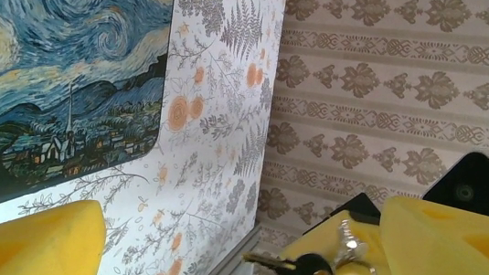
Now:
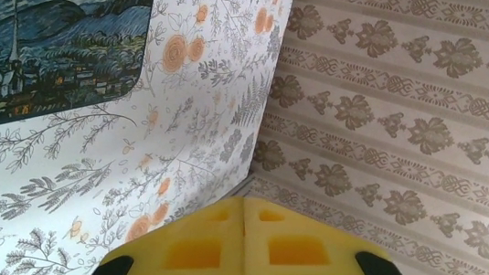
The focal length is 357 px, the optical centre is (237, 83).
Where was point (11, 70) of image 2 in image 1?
[67, 139]
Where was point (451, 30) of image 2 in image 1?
[426, 65]
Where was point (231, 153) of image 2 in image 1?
[236, 203]
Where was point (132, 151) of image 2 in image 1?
[146, 208]
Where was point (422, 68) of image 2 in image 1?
[406, 103]
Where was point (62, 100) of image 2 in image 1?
[101, 160]
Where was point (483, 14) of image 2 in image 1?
[452, 48]
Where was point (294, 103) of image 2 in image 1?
[291, 149]
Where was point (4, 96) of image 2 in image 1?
[61, 160]
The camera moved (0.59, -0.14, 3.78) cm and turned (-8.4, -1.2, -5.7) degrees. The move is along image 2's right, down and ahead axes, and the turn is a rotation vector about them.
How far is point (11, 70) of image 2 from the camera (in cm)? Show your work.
Same point in image 1: (67, 139)
Lens distortion: small
Corrected for the turn = (67, 139) rotated by (8.4, 1.2, 5.7) degrees = (75, 70)
Shift in x = 75 - 11 = 64 px
Pixels from centre = 75 - 237 = -162 px
Depth = (focal length × move right - pixels from centre × move ahead) / shift = (357 × 0.59 - (-162) × 3.78) / 64 = (210.63 - (-612.36)) / 64 = 822.99 / 64 = 12.9 cm
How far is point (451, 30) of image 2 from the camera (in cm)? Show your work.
Same point in image 1: (426, 65)
Lens distortion: small
Corrected for the turn = (426, 65) rotated by (8.4, 1.2, 5.7) degrees = (442, 31)
Shift in x = 442 - 451 = -9 px, too small to triangulate
Depth by eye ≈ 59.7 cm
